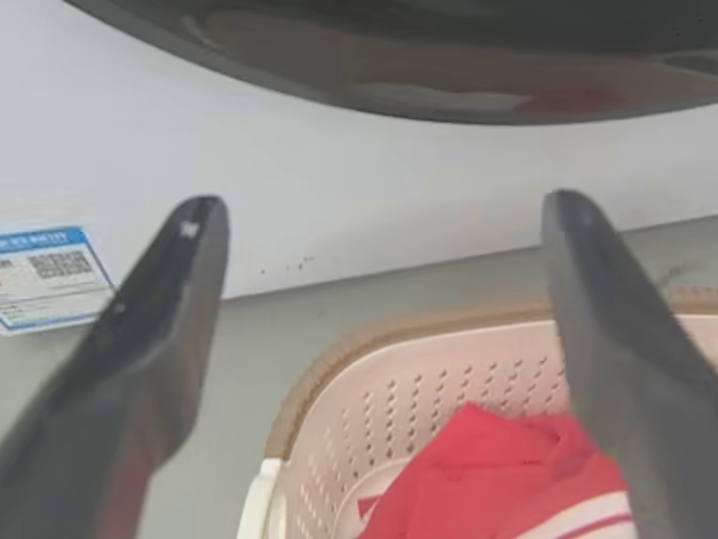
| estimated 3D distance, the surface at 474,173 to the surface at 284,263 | 5 inches. |
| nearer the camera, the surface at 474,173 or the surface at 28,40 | The surface at 28,40. |
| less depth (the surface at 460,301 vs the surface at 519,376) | The surface at 519,376. |
